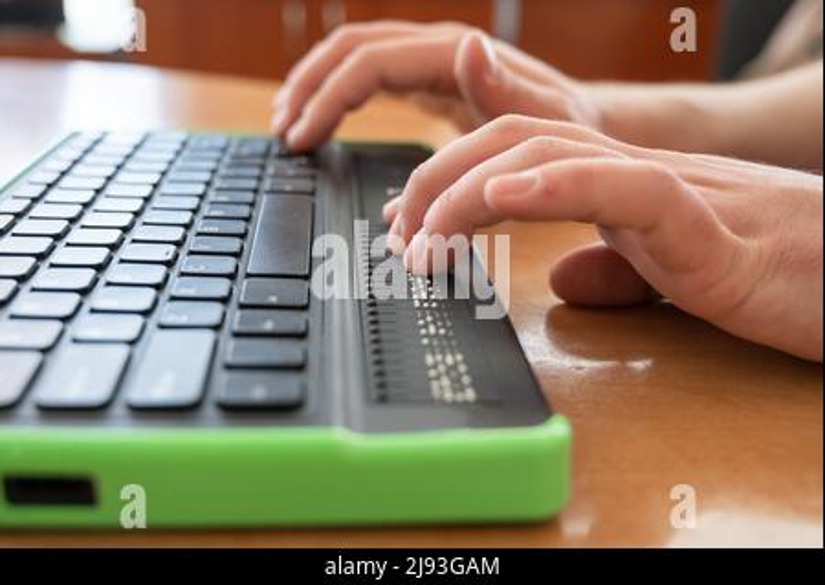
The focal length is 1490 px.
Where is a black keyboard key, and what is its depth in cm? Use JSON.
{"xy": [83, 376], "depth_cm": 25.7}
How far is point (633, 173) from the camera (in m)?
0.272
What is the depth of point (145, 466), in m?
0.245
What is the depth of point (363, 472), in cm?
24.7
